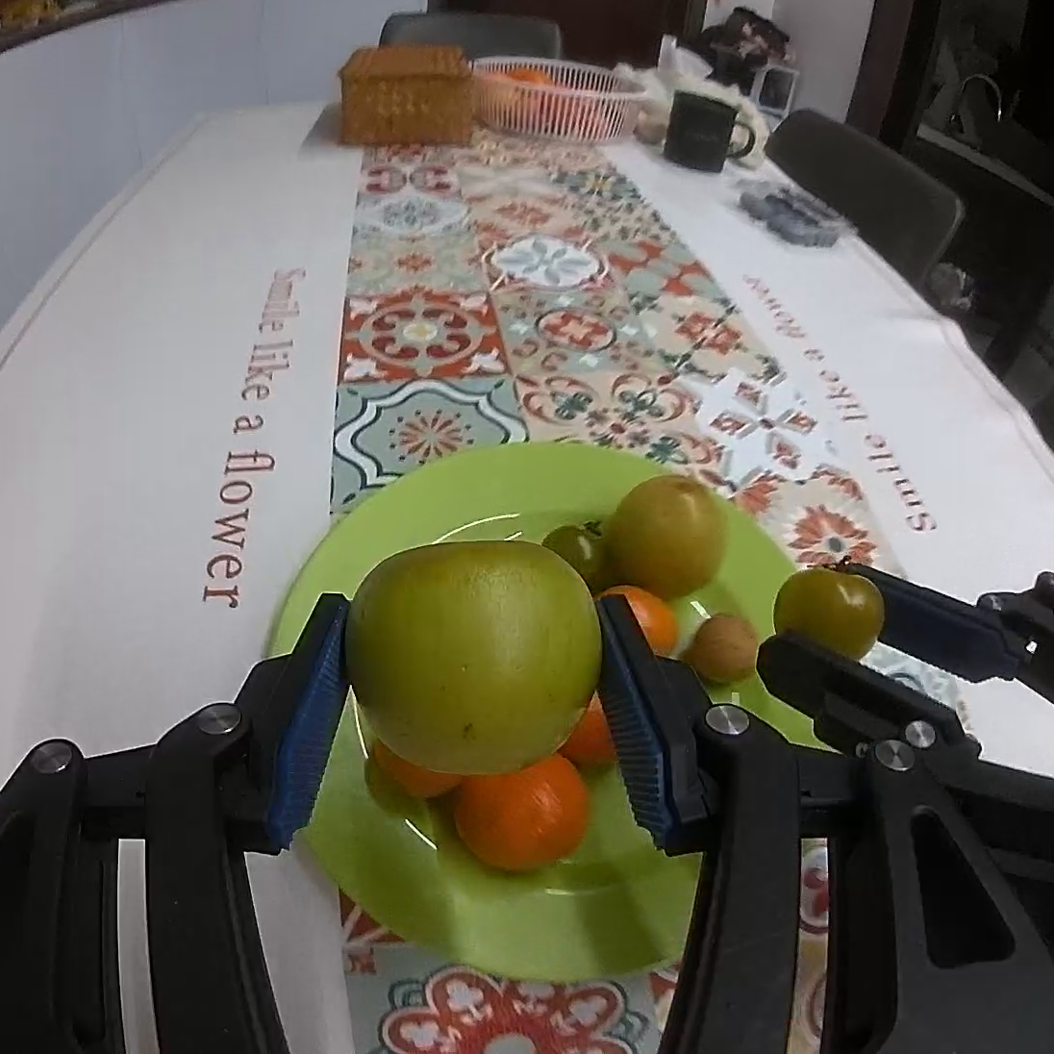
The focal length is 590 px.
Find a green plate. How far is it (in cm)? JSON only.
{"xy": [603, 913], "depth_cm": 14.1}
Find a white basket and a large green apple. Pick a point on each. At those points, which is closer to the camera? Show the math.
White basket: at (587, 105), depth ≈ 63.1 cm
Large green apple: at (469, 643), depth ≈ 9.0 cm
Comparison: 9.0 < 63.1
Answer: large green apple
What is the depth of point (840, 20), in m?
1.18
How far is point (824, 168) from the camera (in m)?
0.64
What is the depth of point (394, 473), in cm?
28.1
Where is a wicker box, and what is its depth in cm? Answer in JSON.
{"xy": [400, 92], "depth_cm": 57.9}
